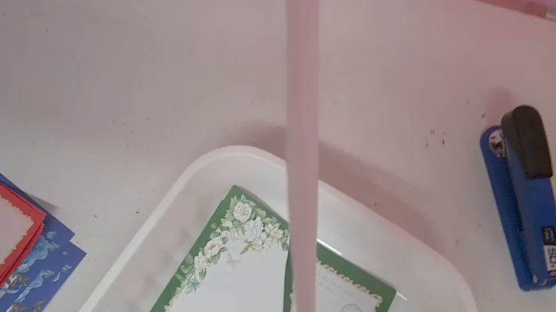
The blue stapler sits 409 millimeters from the camera.
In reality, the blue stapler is 51 millimeters wide.
